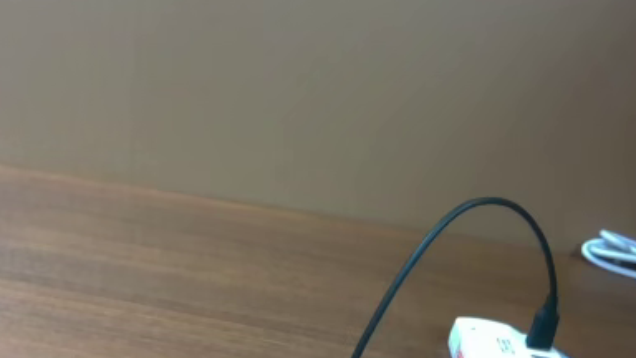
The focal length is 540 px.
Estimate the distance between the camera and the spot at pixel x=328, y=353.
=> 39.5 centimetres.
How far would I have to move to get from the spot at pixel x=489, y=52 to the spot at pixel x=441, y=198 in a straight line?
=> 16.2 centimetres.
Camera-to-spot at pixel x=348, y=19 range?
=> 55.9 centimetres.
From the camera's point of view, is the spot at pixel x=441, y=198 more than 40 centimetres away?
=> Yes.
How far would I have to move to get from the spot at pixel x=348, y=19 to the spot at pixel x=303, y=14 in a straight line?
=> 4.5 centimetres.
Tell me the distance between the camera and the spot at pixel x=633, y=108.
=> 59.0 centimetres.
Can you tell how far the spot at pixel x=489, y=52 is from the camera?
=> 57.1 centimetres.
